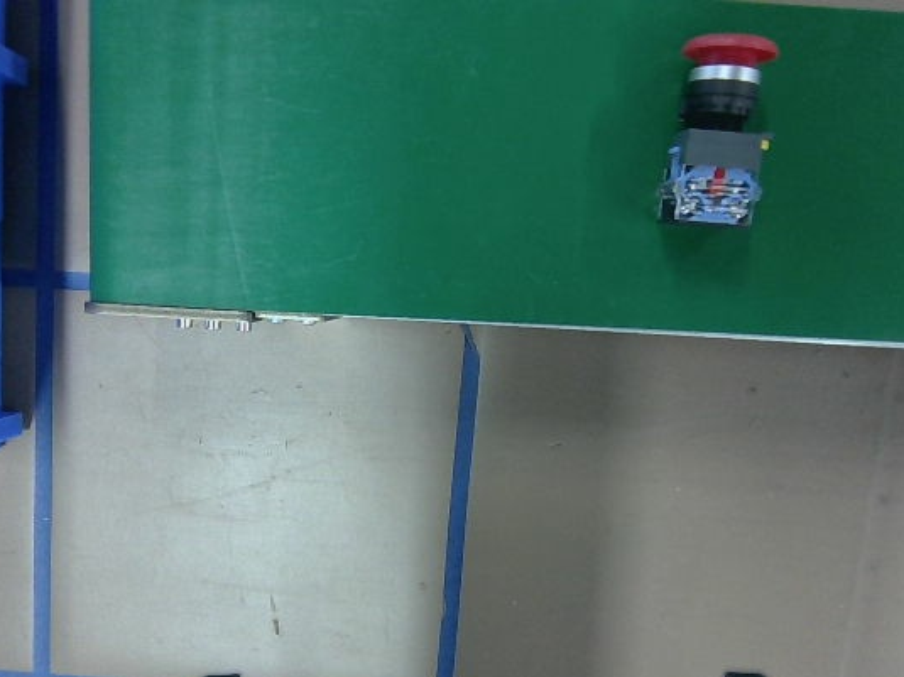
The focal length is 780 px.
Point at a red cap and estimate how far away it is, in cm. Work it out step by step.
Location: (712, 49)
Edge pixels: (683, 50), (778, 50)
Size in pixels = 778 - 683 = 95 px
Real size: about 3.9 cm
Distance = focal length * real size / size in pixels = 780 * 3.9 / 95 = 32.0 cm
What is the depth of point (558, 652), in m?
0.47
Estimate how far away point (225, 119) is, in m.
0.35
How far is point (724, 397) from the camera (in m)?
0.45
